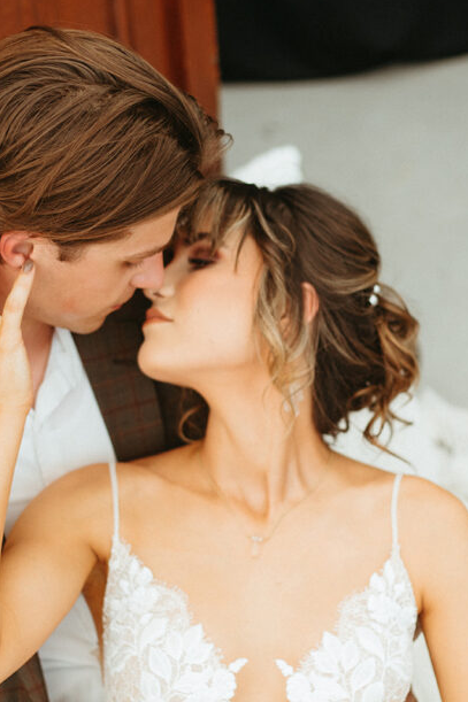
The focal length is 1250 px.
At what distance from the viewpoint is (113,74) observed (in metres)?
1.52

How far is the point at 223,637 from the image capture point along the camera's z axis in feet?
5.18

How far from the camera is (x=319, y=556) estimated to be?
163 cm

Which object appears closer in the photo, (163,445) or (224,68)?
(163,445)

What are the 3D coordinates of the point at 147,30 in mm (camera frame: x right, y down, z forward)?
(-183, -681, 2631)

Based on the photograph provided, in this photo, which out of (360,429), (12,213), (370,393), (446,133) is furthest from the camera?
(446,133)

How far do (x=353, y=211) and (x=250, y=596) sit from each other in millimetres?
538

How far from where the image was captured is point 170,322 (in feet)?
5.22

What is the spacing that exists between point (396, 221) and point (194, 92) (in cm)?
109

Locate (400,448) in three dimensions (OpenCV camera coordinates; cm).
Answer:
(35, 21, 265)

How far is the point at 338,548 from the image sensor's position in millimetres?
1631

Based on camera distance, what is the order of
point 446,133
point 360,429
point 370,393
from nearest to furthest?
point 370,393
point 360,429
point 446,133

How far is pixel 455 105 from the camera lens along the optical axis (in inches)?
169

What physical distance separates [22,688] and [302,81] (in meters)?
3.24

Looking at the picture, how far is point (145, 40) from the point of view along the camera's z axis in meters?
2.63

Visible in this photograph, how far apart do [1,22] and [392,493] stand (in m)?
1.13

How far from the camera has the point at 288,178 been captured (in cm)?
197

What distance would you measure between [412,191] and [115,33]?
153 cm

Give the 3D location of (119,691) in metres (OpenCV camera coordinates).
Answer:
(-0.15, 0.43, 1.59)

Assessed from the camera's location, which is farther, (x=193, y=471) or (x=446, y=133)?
(x=446, y=133)

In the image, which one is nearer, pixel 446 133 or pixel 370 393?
pixel 370 393

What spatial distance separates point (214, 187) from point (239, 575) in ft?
1.68

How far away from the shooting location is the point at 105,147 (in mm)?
1503
